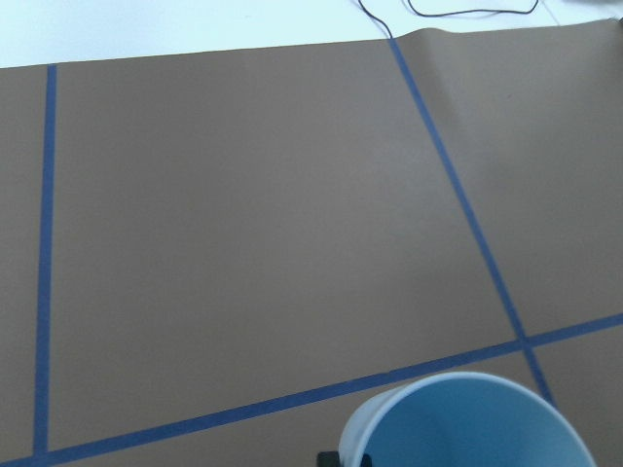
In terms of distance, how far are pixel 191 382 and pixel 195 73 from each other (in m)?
0.341

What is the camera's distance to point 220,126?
1.585ft

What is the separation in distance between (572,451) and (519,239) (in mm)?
318

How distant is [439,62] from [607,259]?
0.302m

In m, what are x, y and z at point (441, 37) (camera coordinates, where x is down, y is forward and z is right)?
(-0.261, 0.593, 0.170)

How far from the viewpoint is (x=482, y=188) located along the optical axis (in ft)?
1.595

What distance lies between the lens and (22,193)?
0.418 metres

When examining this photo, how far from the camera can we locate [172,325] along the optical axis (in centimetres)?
37.8

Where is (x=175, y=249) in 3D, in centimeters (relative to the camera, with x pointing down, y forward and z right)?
(1.2, 41.1, -12.4)

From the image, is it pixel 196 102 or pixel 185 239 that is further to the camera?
pixel 196 102

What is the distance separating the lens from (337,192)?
462mm

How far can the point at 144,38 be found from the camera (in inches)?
26.56

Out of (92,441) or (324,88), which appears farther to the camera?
(324,88)

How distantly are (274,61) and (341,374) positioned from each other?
0.368 metres

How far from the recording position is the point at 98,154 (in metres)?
0.449

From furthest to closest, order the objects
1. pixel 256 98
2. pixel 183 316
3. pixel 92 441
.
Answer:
pixel 256 98
pixel 183 316
pixel 92 441

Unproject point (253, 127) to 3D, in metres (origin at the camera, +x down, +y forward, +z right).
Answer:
(-0.117, 0.488, -0.063)

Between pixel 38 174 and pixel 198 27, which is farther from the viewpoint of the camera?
pixel 198 27

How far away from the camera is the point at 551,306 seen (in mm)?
429

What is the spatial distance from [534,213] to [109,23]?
649mm

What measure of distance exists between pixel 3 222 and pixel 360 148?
350mm

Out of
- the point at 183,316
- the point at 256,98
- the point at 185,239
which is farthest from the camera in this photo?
the point at 256,98

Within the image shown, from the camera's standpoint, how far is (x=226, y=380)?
363 mm
